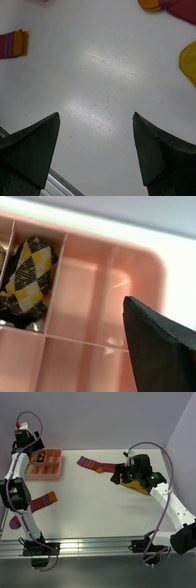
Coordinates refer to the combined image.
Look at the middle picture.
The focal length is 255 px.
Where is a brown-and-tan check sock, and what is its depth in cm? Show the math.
Pixel: (29, 279)
Edges: (17, 327), (36, 236)
Span in pixels = sqrt((36 - 17)**2 + (327 - 236)**2) = 93 px
Real span ~ 10.9 cm
Distance from the camera = focal length * real span / span in pixels = 255 * 10.9 / 93 = 29.9 cm
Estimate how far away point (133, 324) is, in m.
0.128
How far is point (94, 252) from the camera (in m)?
0.338
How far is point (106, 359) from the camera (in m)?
0.345
